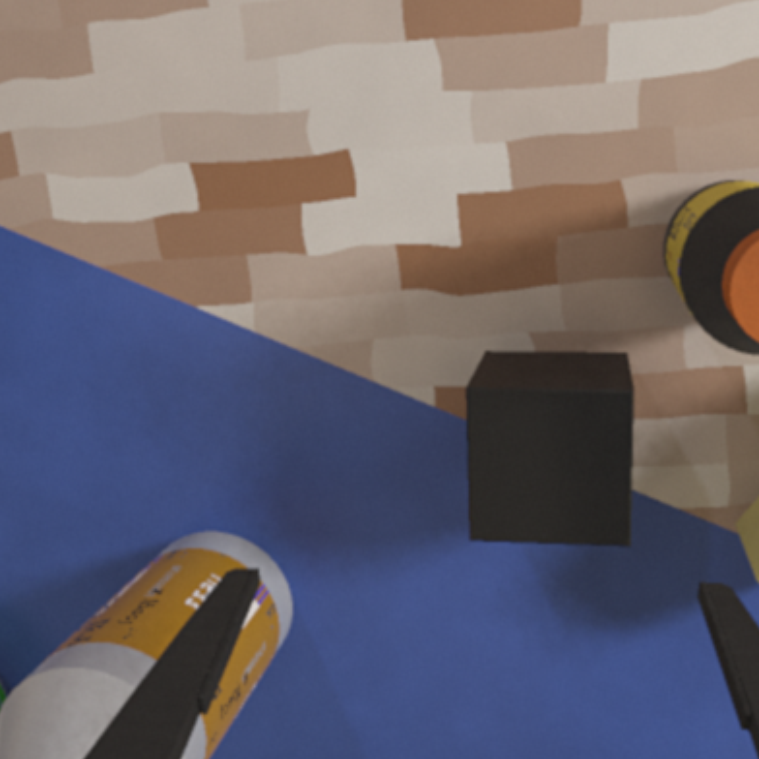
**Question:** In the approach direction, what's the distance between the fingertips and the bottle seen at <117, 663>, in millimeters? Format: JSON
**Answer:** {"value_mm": 58}

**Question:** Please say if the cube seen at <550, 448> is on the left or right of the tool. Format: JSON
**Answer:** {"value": "right"}

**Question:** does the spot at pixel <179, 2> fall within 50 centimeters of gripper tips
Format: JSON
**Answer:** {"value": true}

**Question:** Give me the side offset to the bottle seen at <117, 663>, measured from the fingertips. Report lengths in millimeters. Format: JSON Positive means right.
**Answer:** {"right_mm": -113}

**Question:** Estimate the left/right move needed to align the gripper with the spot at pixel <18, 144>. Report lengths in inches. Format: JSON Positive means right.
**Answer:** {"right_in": -7.0}

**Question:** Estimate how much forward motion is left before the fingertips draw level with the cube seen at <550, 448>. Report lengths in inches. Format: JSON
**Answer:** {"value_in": 3.5}

